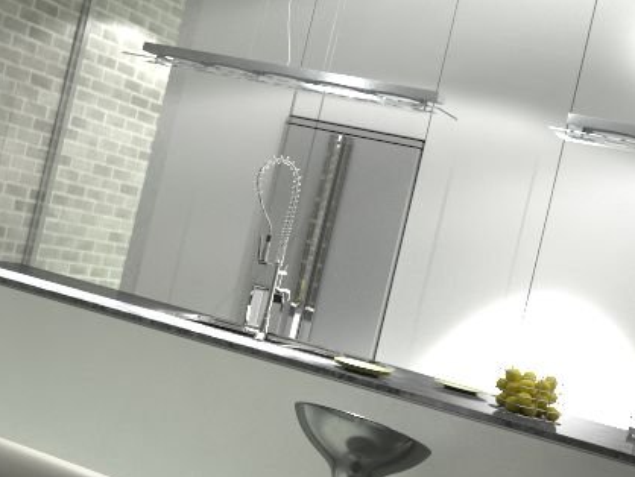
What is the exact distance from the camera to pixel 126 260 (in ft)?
24.3

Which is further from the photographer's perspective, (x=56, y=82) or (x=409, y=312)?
(x=56, y=82)

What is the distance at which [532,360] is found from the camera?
6.56m

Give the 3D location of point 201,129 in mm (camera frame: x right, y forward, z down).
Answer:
(-633, 7308, -592)

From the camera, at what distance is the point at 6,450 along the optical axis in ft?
11.4

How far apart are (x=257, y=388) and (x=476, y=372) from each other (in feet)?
6.33

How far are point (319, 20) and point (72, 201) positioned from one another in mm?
2171

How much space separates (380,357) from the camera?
6830mm

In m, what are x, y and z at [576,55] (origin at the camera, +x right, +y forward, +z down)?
(1.24, 6.60, -0.88)

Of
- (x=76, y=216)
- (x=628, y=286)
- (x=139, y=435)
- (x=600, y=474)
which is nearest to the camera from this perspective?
(x=600, y=474)

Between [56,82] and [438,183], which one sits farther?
[56,82]

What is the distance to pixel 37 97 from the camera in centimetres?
818

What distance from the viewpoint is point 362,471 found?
4284 millimetres

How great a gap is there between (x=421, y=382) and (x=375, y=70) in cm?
220

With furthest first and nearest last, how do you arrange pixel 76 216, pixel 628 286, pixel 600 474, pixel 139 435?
1. pixel 76 216
2. pixel 628 286
3. pixel 139 435
4. pixel 600 474

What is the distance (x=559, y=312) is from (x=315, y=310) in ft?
4.00

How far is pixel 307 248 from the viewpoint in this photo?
6.95 m

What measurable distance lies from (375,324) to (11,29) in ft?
9.34

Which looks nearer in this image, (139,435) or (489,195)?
(139,435)

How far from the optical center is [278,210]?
23.1 feet

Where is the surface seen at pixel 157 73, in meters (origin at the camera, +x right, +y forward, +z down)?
(-0.98, 8.18, -1.01)

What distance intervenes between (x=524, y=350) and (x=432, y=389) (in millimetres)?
1606

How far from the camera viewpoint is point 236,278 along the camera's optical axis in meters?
7.16
